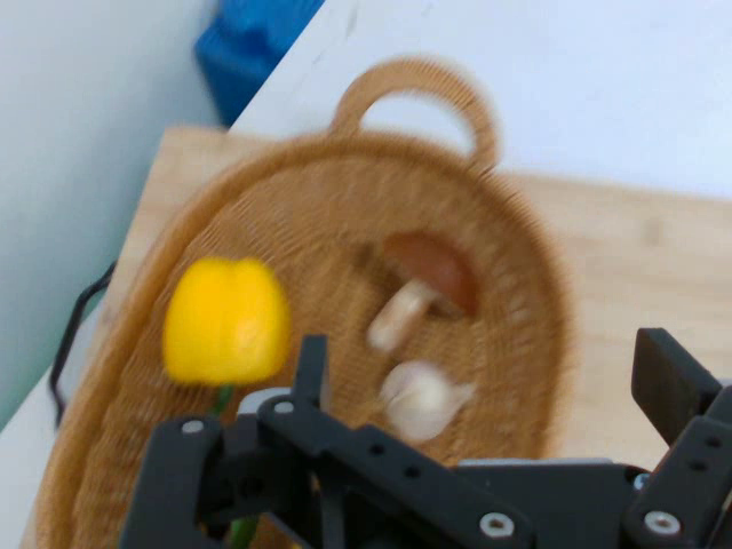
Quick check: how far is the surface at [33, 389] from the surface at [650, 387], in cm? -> 42.7 cm.
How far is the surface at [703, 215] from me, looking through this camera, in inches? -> 19.9 in.
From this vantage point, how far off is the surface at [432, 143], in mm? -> 448 mm.
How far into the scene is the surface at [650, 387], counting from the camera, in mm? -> 174 mm.
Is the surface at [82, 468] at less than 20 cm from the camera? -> No.
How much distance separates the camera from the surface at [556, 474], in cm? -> 11.7 cm.
